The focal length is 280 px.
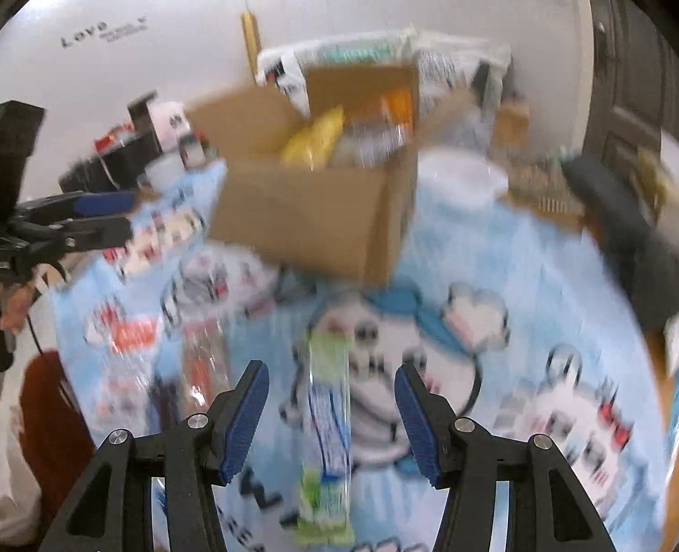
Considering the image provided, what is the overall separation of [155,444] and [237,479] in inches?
4.57

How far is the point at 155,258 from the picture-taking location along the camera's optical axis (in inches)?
12.74

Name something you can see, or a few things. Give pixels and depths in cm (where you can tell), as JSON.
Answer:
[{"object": "box", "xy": [311, 214], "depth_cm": 17.5}, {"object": "long green-and-blue snack pack", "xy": [327, 425], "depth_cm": 15.5}, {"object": "dark bag", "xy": [628, 223]}]

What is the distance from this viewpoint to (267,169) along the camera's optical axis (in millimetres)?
192

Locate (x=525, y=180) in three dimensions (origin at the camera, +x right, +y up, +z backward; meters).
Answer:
(0.275, 0.145, -0.335)

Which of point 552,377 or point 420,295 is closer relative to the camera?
point 552,377

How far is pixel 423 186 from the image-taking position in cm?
37.2

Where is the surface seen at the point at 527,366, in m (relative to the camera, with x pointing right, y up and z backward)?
(0.149, -0.068, -0.179)

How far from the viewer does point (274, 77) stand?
5.392 feet

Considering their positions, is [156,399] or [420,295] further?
[420,295]

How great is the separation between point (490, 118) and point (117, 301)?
5.231 ft

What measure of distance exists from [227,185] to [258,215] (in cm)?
4.6

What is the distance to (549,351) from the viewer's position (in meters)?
0.185

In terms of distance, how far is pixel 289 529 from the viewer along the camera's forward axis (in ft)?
0.376

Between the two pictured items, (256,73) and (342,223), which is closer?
(342,223)

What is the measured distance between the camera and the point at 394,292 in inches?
9.73

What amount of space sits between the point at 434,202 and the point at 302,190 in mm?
236

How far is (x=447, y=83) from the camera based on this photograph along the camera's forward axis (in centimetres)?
112.0
